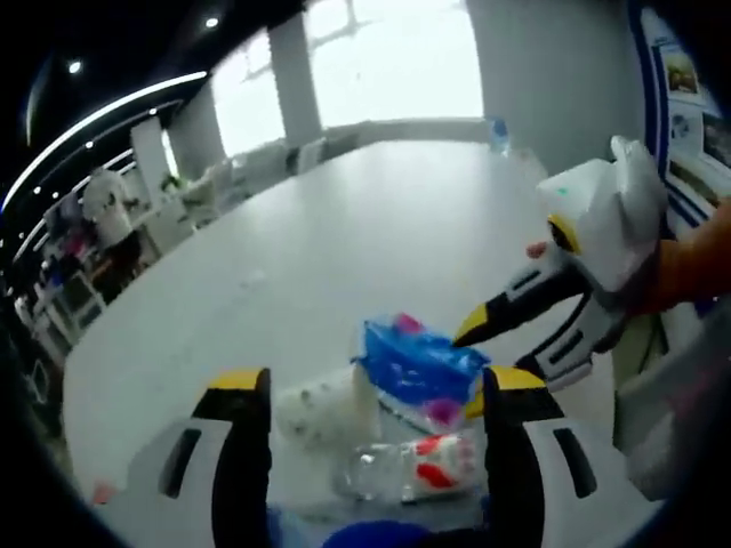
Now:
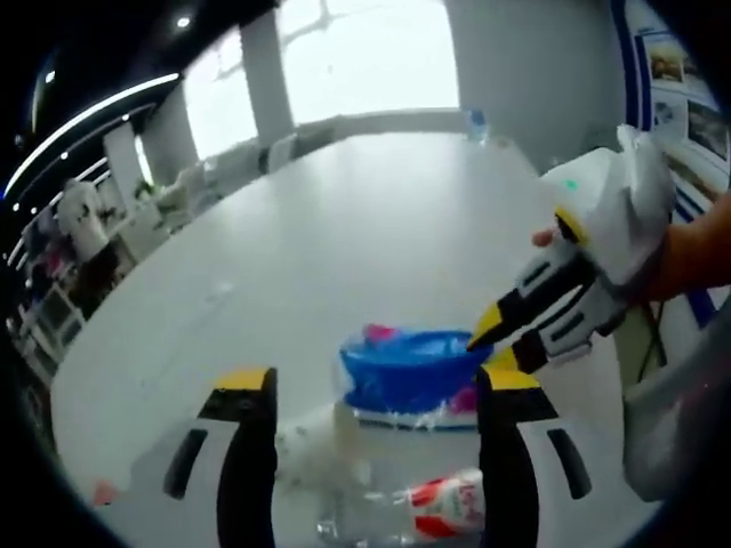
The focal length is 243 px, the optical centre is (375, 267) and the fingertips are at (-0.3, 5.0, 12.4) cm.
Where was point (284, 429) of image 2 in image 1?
[309, 387]
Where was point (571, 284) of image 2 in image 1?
[564, 295]
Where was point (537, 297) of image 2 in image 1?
[525, 302]
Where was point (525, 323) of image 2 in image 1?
[513, 327]
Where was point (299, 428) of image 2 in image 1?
[324, 385]
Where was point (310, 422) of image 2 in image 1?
[333, 379]
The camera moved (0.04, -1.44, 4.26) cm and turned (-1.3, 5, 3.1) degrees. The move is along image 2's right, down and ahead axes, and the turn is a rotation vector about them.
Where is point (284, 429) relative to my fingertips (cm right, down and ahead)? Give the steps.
Same point in image 1: (309, 387)
Lens distortion: too large to triangulate
Depth by eye ≈ 13.1 cm
Right of the camera ≈ -6.2 cm
Down from the camera ≈ 11.1 cm
From the fingertips = (right, down, depth) - fingertips = (-6.2, 11.1, 13.1) - (-0.3, 5.0, 12.4) = (-5.9, 6.1, 0.7) cm
Between the fingers? no
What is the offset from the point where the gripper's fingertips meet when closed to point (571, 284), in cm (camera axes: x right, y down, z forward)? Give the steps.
Same point in image 1: (564, 295)
Lens distortion: too large to triangulate
Depth by eye ≈ 13.3 cm
Right of the camera ≈ 14.2 cm
Down from the camera ≈ 1.2 cm
From the fingertips = (right, down, depth) - fingertips = (14.2, 1.2, 13.3) - (-0.3, 5.0, 12.4) = (14.5, -3.8, 0.9) cm
Between the fingers? no
